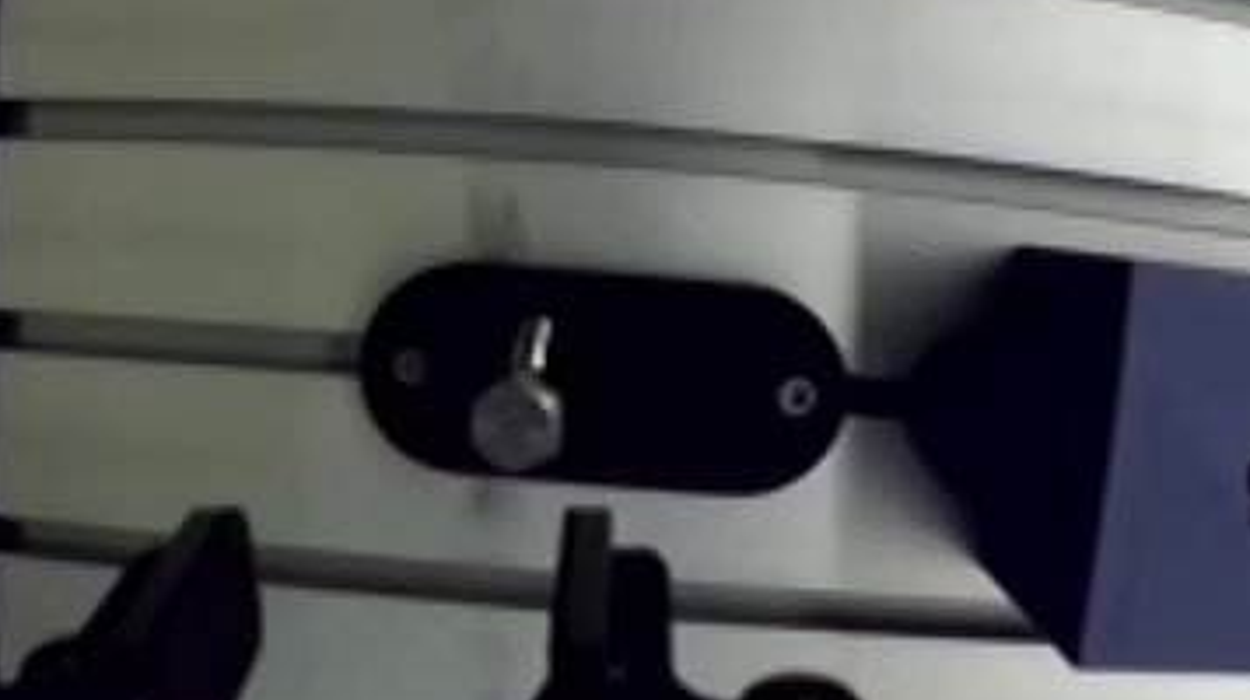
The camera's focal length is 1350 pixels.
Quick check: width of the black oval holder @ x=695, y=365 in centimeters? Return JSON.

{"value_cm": 4}

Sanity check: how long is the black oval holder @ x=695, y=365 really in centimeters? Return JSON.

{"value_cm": 10}

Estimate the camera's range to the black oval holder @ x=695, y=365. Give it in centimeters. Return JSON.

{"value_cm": 28}

